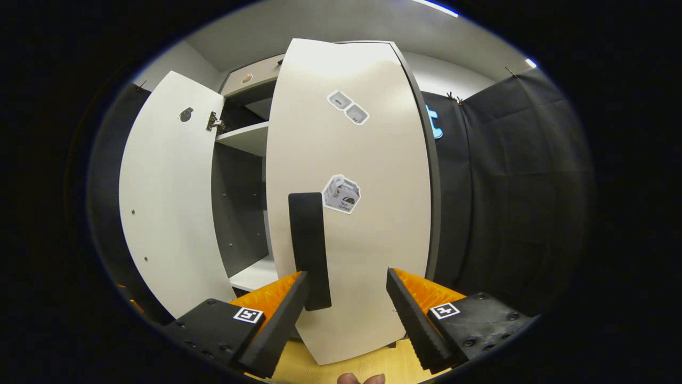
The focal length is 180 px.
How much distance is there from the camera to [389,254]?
0.265m

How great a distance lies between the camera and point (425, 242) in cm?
26.6

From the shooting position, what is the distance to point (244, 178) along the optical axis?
510 millimetres

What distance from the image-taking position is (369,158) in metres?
0.261

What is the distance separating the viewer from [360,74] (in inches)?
10.23

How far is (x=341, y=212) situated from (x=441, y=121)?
3.679 ft

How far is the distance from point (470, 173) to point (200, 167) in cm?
135.4

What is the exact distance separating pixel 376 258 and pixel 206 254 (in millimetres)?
382

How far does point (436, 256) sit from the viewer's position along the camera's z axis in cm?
26.5

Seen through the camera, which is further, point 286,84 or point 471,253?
point 471,253

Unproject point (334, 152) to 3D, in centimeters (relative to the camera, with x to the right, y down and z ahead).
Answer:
(-1.1, -7.6, 25.8)

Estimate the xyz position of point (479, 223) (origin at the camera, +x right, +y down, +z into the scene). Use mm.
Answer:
(885, 198, 829)

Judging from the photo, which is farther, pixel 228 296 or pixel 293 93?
pixel 228 296

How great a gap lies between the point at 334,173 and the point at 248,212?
424 mm

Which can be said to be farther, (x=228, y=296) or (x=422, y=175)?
(x=228, y=296)

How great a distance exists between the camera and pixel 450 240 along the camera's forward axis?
907 mm

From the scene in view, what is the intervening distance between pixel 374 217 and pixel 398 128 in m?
0.176

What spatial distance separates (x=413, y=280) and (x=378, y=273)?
0.177m

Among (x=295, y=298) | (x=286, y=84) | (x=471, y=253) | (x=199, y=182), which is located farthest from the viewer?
(x=471, y=253)

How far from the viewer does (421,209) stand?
26.5 cm

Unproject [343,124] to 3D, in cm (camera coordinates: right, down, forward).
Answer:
(0.2, -13.4, 25.8)

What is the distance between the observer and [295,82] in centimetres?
25.0

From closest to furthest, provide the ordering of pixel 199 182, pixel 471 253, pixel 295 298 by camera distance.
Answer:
pixel 295 298
pixel 199 182
pixel 471 253
